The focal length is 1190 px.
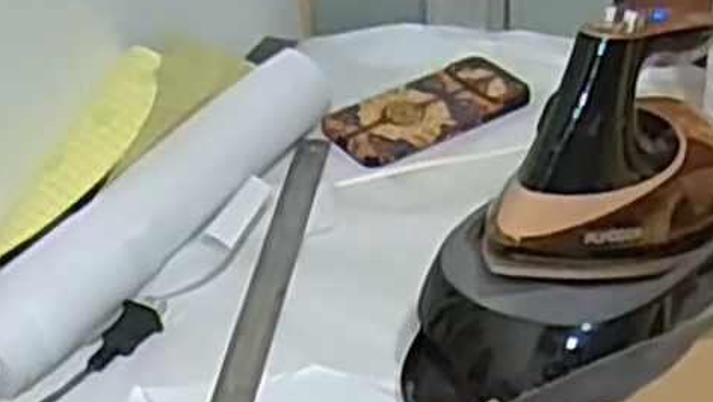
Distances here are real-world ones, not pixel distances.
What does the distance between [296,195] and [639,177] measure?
1.027ft

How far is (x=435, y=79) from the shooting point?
98.4 centimetres

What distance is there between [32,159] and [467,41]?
383mm

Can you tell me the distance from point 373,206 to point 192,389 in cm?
21.1

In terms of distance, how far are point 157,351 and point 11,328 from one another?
89 millimetres

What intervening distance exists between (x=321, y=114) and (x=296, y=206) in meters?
0.112

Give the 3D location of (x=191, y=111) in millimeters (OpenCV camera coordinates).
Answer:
(-117, -63, 854)

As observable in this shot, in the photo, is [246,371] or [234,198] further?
[234,198]

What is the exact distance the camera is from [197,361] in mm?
743

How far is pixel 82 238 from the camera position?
0.783 m

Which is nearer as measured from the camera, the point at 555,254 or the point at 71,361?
the point at 555,254

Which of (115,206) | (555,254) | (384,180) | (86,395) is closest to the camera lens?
(555,254)

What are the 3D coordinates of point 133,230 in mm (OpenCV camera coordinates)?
(-148, 20, 801)

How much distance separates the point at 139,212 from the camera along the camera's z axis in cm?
81.0

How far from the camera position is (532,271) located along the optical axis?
1.990 feet

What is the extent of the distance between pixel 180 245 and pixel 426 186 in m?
0.188

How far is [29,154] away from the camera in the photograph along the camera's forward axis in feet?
2.758

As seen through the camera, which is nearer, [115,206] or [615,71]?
[615,71]

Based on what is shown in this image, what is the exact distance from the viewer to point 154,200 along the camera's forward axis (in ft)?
2.687

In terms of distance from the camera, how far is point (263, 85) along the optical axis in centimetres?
89.8

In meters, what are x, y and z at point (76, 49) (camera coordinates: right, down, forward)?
(-0.203, -0.110, 0.880)

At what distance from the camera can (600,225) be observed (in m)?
0.615

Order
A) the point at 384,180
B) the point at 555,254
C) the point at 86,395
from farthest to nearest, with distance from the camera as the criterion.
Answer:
the point at 384,180 → the point at 86,395 → the point at 555,254
